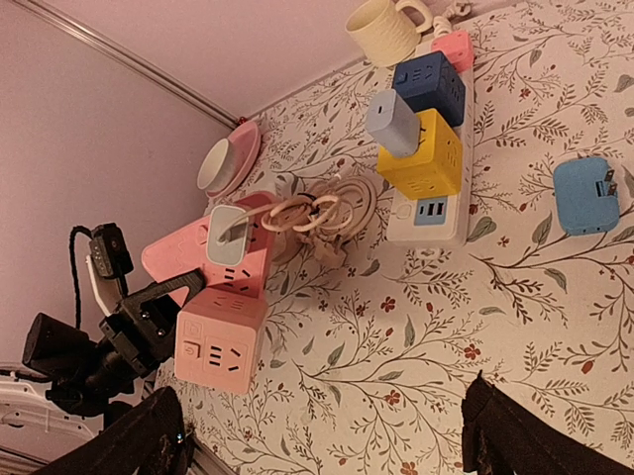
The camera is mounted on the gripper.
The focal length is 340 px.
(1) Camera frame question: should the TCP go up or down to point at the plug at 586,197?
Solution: up
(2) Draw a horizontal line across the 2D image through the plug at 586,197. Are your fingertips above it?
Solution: no
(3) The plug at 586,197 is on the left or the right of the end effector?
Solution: right
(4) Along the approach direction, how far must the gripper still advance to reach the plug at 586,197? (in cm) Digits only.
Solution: 14.4
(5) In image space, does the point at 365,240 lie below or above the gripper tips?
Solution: above
